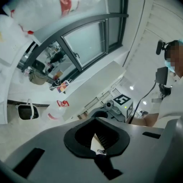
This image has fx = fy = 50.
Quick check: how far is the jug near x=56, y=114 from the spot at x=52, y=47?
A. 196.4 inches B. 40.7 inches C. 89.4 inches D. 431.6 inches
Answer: B
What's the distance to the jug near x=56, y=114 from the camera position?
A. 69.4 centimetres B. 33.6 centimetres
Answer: A
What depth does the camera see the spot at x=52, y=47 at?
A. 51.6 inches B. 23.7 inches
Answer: B
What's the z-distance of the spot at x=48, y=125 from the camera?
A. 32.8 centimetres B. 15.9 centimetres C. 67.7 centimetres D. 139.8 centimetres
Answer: C
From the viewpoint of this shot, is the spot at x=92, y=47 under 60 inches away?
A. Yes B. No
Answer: A
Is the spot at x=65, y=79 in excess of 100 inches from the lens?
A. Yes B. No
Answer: B
